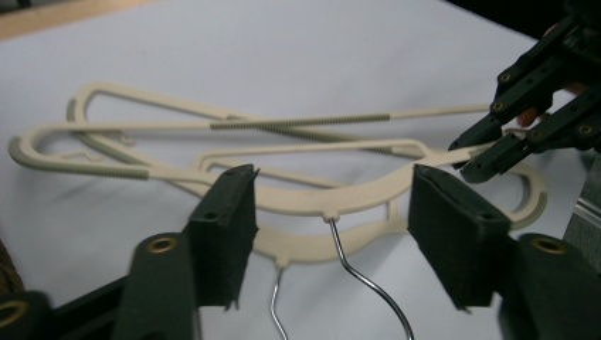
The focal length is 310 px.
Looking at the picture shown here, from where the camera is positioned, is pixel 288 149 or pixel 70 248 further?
pixel 288 149

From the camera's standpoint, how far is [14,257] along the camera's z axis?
0.18 metres

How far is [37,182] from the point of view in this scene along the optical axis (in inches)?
8.51

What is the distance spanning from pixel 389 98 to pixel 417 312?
0.694ft

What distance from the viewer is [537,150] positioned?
0.19 m

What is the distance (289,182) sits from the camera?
243 mm

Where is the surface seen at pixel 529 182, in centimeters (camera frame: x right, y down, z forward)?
(20.3, 1.1, 26.8)

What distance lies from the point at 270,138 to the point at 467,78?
257 mm

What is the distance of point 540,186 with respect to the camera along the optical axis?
266 mm

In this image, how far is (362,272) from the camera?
0.669 ft

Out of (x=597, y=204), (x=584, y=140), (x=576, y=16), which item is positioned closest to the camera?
(x=584, y=140)

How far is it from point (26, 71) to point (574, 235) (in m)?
1.46

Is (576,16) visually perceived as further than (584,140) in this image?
Yes

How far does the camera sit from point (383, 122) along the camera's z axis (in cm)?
29.9

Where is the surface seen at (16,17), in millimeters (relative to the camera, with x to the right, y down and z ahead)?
(-335, -180, 362)

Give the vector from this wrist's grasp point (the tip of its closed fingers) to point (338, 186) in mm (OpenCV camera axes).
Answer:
(20, 7, 131)

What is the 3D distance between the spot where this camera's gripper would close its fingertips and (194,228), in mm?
56

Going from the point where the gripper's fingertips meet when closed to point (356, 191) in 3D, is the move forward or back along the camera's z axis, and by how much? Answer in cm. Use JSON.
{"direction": "forward", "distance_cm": 6.2}

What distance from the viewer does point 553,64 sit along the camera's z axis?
0.20 metres

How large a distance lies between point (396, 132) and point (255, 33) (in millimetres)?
210

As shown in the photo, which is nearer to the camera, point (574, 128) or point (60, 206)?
point (574, 128)

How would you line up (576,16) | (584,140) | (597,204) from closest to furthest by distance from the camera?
(584,140) → (576,16) → (597,204)

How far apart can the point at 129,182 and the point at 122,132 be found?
0.05 m

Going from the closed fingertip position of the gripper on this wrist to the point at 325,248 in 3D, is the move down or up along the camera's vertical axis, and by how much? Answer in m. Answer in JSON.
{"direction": "down", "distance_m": 0.047}

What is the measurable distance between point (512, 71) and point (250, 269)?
0.22 meters

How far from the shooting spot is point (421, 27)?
0.43m

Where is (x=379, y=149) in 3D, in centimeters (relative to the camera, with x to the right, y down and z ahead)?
(7.1, -1.8, 27.1)
